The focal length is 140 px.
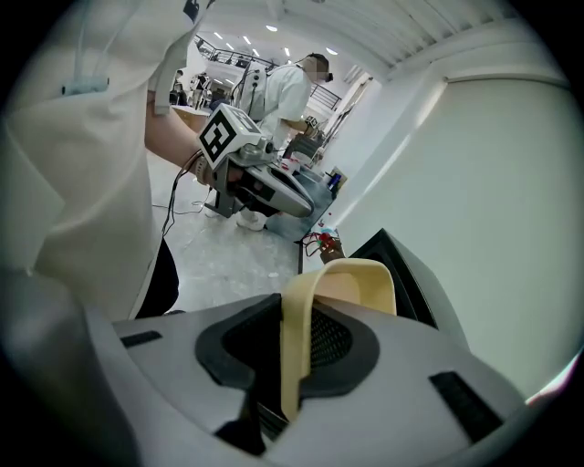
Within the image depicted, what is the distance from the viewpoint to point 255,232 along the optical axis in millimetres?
1607

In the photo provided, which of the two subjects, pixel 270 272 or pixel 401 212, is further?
pixel 270 272

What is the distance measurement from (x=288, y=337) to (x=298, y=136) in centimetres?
273.8

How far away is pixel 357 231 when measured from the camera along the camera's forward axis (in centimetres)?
121.4

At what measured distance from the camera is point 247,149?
0.170m

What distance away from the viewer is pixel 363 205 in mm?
1264

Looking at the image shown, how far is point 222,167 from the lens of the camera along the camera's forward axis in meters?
0.170

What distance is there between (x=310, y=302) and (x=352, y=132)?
98.20 inches

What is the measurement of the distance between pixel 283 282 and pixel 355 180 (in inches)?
48.37

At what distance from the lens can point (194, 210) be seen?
52.87 inches

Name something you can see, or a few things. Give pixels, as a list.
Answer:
- shallow beige plastic container [351,283]

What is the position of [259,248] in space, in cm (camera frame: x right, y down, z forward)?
(-34.3, 20.0, 146.2)

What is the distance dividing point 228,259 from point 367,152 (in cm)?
167.7

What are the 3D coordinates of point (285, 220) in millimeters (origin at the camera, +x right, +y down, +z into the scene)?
(-72, -117, 1617)

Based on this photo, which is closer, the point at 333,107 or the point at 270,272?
the point at 270,272

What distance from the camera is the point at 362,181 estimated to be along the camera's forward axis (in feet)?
4.027

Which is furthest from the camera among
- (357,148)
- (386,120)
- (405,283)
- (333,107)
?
(333,107)

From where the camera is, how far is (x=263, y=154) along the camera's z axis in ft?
0.655
